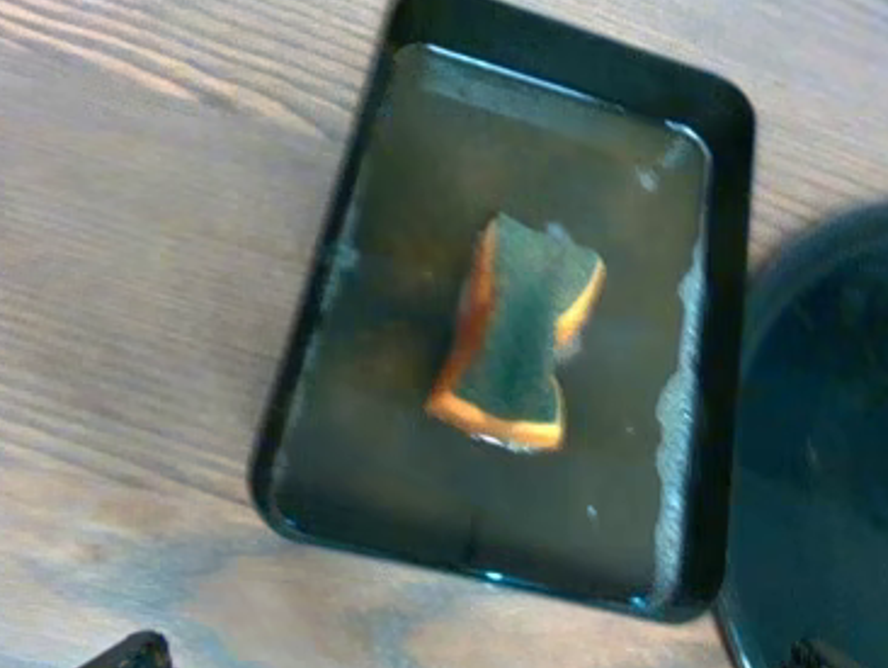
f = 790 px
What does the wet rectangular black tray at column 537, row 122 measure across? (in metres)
~0.191 m
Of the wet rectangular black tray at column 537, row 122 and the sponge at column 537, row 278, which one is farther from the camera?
The wet rectangular black tray
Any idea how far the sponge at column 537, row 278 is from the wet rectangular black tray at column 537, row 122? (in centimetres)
~10.7 cm
